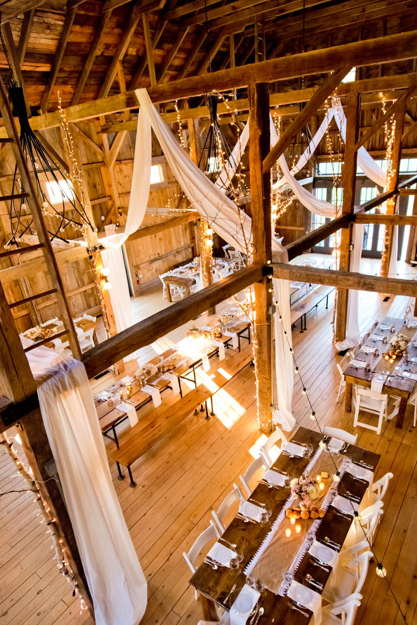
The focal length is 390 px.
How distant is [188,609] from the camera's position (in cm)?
367

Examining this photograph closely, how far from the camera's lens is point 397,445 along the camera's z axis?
5479mm

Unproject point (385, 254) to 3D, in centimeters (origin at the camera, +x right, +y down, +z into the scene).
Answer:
(444, -142, 1001)

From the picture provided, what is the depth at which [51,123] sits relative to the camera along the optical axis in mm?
5851

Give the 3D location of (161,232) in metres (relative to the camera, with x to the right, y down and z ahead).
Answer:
(-1.48, -2.49, 12.34)

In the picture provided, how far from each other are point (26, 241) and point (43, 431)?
6.15m

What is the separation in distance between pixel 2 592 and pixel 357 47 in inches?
254

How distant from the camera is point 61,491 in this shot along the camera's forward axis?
3.15 m

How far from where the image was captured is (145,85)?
8.48m

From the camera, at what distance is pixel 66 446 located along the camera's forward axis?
2.96 metres

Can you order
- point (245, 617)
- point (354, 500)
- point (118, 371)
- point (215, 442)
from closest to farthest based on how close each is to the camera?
point (245, 617)
point (354, 500)
point (215, 442)
point (118, 371)

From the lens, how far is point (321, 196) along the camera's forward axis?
14134 mm

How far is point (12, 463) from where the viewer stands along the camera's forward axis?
231 inches

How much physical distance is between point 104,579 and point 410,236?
12.3 meters

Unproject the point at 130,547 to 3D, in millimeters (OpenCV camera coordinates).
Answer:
(-745, 2242, 3511)

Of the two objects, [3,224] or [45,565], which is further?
[3,224]

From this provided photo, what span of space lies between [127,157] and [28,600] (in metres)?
10.2

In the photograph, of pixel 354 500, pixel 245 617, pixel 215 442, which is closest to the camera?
pixel 245 617

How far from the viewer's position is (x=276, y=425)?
19.4 ft

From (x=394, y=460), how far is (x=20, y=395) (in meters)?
4.85

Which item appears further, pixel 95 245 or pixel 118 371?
pixel 118 371

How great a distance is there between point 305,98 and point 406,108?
7804 mm

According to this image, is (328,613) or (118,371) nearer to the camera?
(328,613)
